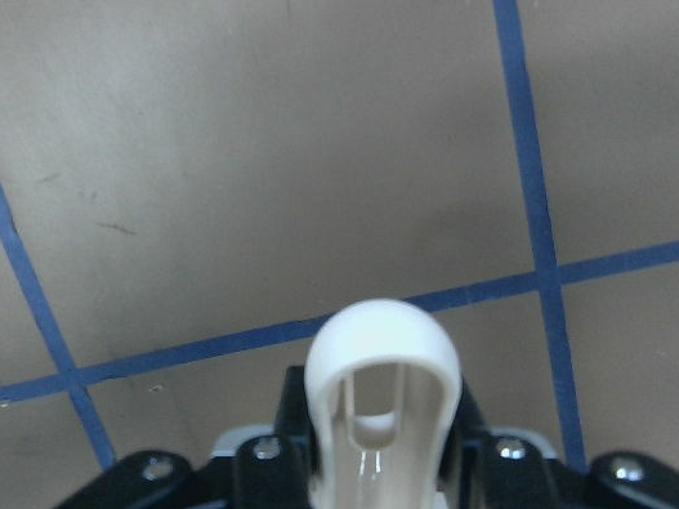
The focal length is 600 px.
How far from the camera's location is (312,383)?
130 mm

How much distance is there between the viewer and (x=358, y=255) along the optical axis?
0.274 metres

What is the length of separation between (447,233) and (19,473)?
0.841ft

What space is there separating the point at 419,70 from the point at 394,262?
3.32 inches

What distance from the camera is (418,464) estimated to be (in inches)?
5.61

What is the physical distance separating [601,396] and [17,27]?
0.314 meters

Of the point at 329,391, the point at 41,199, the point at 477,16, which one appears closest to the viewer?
the point at 329,391

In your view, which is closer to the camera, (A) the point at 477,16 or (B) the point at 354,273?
(A) the point at 477,16

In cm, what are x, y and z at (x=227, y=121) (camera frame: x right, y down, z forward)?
(-4.9, -5.8, 26.2)

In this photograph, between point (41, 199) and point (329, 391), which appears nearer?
point (329, 391)

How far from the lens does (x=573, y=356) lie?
282 mm

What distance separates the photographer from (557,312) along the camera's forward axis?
277mm

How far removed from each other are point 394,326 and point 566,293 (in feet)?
0.569

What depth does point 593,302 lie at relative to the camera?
0.902ft

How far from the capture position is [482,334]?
0.281m

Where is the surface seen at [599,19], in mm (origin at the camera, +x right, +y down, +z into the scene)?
(106, -95, 246)

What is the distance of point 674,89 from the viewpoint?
0.251m

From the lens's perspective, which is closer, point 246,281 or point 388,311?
point 388,311

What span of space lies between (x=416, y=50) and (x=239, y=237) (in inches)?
4.44

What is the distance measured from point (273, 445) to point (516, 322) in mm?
196

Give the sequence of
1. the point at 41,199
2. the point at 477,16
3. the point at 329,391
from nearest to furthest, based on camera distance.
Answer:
the point at 329,391
the point at 477,16
the point at 41,199

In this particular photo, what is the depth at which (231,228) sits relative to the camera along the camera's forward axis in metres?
0.274

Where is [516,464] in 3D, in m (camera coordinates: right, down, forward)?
(0.030, 0.035, 0.100)
